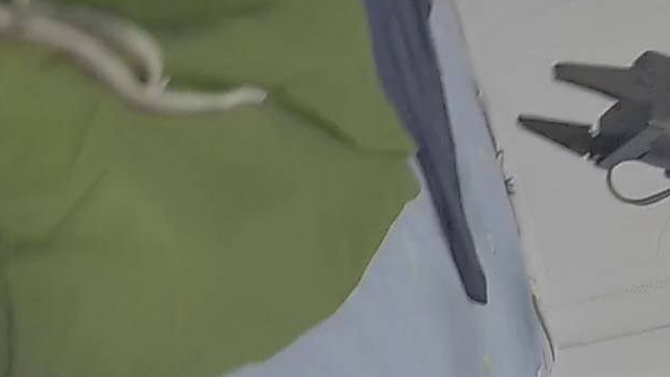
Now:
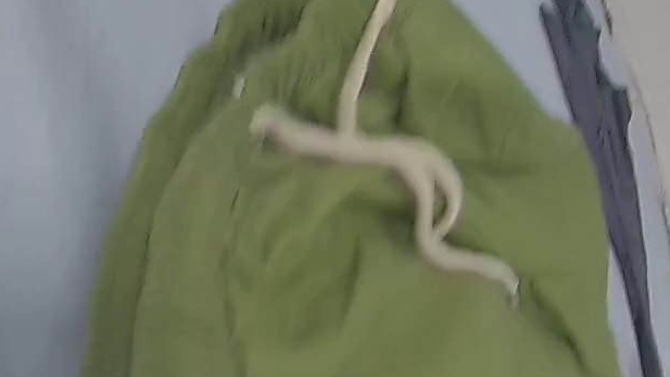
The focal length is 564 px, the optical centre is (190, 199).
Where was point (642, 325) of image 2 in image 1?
[451, 221]
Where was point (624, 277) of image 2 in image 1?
[425, 174]
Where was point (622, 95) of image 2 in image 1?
out of view
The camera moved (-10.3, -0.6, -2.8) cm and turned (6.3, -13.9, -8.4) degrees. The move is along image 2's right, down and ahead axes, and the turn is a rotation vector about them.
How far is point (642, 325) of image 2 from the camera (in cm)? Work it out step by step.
Match in image 1: (451, 221)
Lens distortion: too large to triangulate
Estimated depth ≈ 53.3 cm
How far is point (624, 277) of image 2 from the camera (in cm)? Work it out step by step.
Match in image 1: (425, 174)
Lens distortion: too large to triangulate
Estimated depth ≈ 54.4 cm
